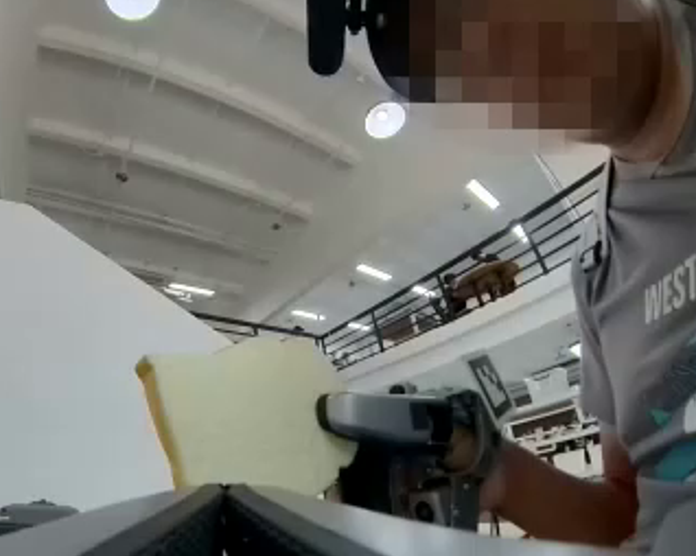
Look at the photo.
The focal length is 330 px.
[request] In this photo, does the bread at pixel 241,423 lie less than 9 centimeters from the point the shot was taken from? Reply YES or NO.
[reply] NO
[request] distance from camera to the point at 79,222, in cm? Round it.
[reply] 506
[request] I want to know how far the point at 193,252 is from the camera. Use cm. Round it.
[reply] 690
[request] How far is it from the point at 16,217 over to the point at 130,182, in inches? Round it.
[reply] 133
